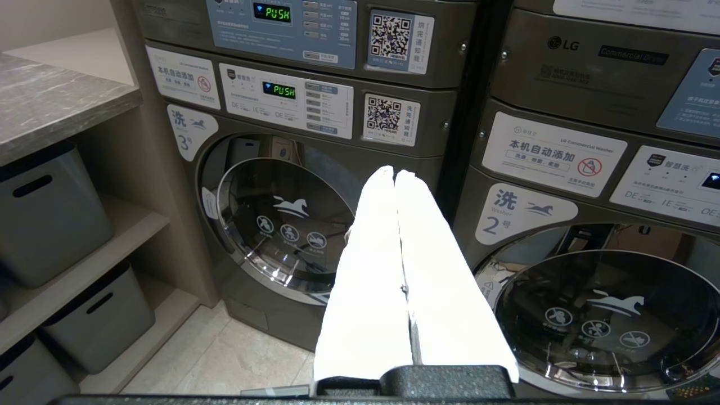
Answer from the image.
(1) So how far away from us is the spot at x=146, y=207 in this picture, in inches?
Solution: 46.0 in
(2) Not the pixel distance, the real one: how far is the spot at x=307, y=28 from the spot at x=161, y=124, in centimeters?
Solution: 51.7 cm
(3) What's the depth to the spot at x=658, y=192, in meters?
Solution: 0.553 m
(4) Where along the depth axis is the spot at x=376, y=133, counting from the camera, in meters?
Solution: 0.692 m
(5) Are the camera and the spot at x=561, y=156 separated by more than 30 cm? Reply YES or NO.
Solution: YES
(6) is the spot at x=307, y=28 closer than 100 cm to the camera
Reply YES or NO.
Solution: YES
